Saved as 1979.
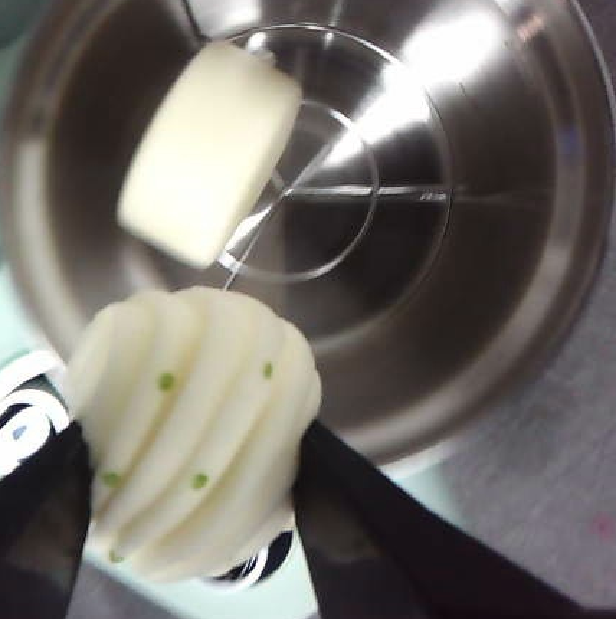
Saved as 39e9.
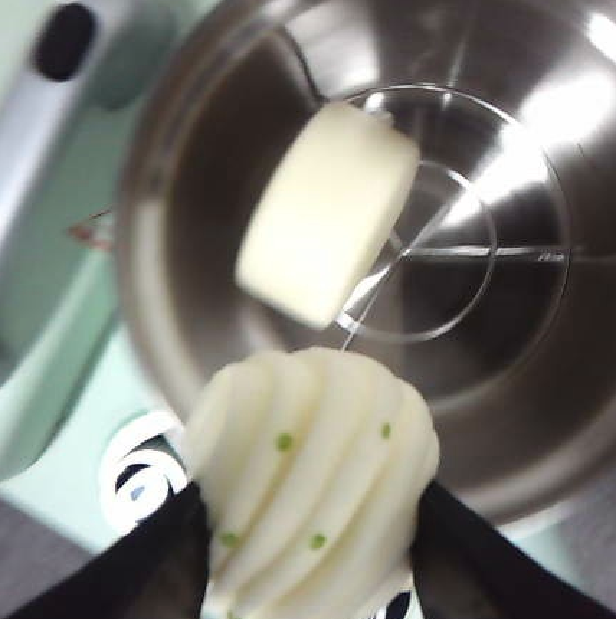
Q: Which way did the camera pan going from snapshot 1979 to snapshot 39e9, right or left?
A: left
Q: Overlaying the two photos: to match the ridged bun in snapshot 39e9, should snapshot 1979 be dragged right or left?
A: right
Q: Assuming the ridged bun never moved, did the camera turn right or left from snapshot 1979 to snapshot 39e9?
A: left
